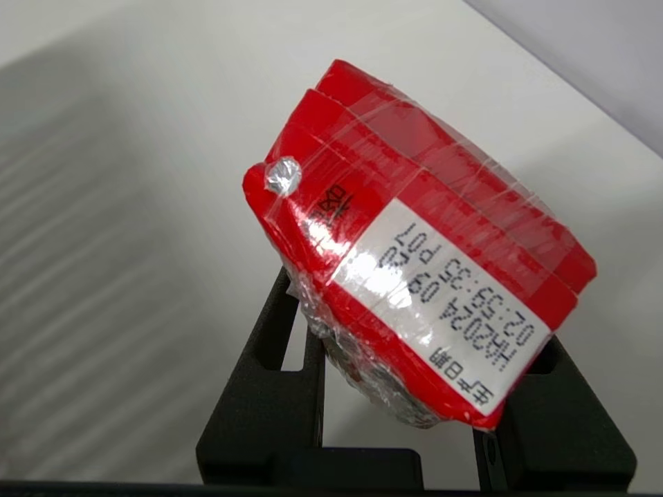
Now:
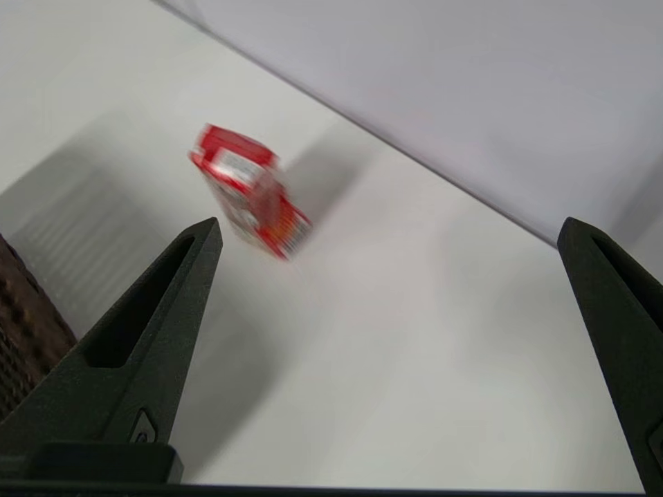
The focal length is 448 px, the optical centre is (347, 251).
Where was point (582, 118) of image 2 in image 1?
out of view
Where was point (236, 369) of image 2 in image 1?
out of view
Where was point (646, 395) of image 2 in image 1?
on the gripper
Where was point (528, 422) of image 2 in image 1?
out of view
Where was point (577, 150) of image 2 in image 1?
out of view
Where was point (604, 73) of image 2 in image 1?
out of view
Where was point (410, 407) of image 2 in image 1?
out of view
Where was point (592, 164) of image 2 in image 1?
out of view
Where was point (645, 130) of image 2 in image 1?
out of view
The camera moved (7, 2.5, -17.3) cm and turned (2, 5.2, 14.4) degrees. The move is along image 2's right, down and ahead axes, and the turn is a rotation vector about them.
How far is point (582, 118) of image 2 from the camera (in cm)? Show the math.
In image 1: out of view, so can't triangulate
Estimated depth ≈ 20.6 cm
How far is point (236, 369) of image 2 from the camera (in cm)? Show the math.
In image 1: out of view, so can't triangulate
Estimated depth ≈ 28.1 cm
